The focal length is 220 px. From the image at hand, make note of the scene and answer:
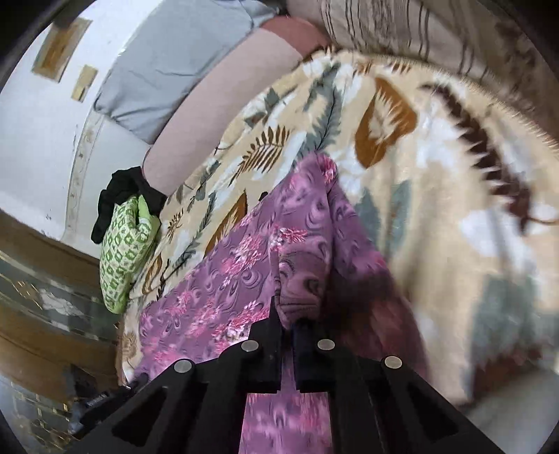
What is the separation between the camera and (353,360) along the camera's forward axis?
69 millimetres

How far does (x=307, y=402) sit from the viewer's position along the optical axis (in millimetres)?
151

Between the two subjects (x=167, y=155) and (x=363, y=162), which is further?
(x=167, y=155)

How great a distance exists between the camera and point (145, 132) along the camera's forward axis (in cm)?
56.2

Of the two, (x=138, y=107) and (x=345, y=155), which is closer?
(x=345, y=155)

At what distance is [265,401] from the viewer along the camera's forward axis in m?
0.177

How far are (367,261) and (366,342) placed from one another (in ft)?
0.180

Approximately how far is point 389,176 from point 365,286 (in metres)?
0.106

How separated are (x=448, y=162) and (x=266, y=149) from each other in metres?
0.312

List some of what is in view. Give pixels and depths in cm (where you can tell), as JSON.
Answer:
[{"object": "green patterned pillow", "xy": [122, 251], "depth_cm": 59.3}, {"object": "grey pillow", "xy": [174, 70]}]

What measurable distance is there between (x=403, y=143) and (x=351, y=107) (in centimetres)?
14.5

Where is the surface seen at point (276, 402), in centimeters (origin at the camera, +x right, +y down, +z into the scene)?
(-0.4, 15.0, 16.9)

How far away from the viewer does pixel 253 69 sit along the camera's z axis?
0.402 metres

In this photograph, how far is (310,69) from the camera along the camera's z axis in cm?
36.9

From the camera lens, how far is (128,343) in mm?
553

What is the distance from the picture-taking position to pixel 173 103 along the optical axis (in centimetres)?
51.1

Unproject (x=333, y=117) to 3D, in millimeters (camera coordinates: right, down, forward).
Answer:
(76, -186, 262)

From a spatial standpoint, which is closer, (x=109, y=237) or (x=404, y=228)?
(x=404, y=228)
